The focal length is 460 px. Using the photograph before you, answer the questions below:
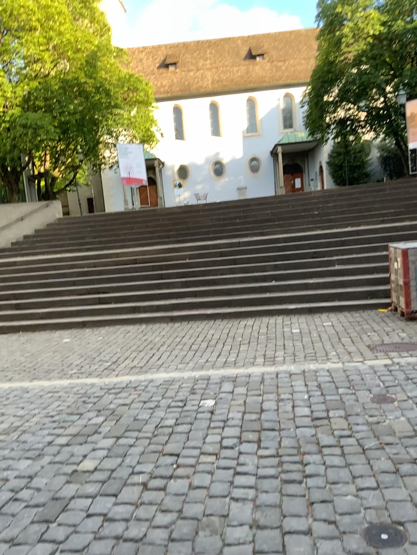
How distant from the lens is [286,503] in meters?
2.29

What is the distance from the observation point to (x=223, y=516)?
7.27 feet

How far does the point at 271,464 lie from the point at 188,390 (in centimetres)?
174

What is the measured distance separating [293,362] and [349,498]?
2656 millimetres

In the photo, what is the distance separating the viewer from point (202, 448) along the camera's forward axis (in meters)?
3.02

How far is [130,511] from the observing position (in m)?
2.35

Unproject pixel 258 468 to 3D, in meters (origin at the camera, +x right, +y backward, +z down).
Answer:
(0.30, -2.69, 1.15)

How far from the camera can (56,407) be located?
420 cm

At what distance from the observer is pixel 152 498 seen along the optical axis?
2445mm

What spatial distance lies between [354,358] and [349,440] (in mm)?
1972

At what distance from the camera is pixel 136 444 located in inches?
126

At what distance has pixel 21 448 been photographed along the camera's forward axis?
331cm

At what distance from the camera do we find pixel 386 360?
466 cm

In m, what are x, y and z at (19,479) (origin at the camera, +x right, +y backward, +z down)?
(-1.15, -2.83, 1.27)

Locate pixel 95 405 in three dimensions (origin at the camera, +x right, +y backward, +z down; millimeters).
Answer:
(-1013, -4172, 1214)
